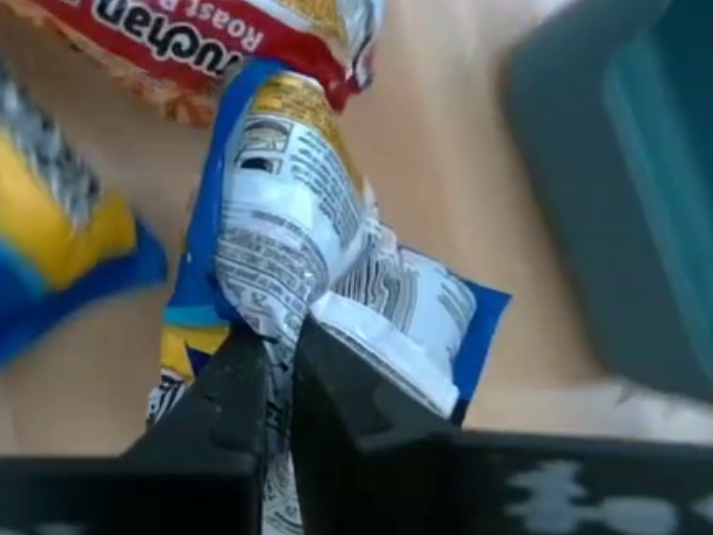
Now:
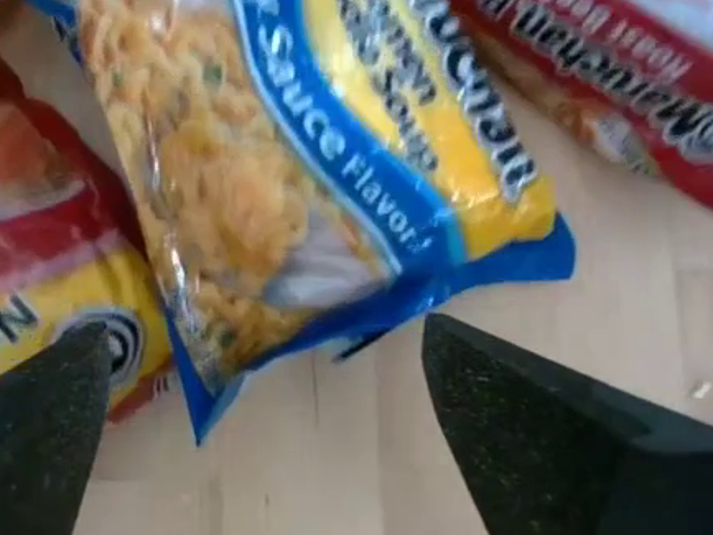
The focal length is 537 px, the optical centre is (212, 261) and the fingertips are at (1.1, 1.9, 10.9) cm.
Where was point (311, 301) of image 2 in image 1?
out of view
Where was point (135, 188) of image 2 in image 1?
out of view
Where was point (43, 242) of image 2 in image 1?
out of view
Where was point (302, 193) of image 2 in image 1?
out of view
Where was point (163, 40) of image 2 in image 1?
out of view
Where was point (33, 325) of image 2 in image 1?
out of view
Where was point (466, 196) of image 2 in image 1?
[30, 231]
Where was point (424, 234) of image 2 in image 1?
out of view
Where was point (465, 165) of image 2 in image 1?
[24, 201]
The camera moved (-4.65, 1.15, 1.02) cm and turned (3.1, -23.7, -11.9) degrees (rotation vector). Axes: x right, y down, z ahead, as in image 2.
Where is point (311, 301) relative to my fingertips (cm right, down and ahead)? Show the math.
In image 1: out of view, so can't triangulate
Depth ≈ 11.5 cm
Right of the camera = (x − centre x) × depth / focal length = (311 − 212) × 11.5 / 537 = 2.1 cm
Down from the camera = (y − centre y) × depth / focal length = (301 − 261) × 11.5 / 537 = 0.9 cm
From the fingertips = (right, down, depth) − fingertips = (2.1, 0.9, 11.5) − (1.1, 1.9, 10.9) = (1.0, -1.0, 0.6) cm
Between the fingers? maybe
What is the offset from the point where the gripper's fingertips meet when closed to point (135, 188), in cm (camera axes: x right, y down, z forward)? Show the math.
In image 1: out of view, so can't triangulate
Depth ≈ 11.0 cm
Right of the camera = (x − centre x) × depth / focal length = (135 − 212) × 11.0 / 537 = -1.6 cm
Down from the camera = (y − centre y) × depth / focal length = (188 − 261) × 11.0 / 537 = -1.5 cm
From the fingertips = (right, down, depth) − fingertips = (-1.6, -1.5, 11.0) − (1.1, 1.9, 10.9) = (-2.7, -3.4, 0.1) cm
Between the fingers? no
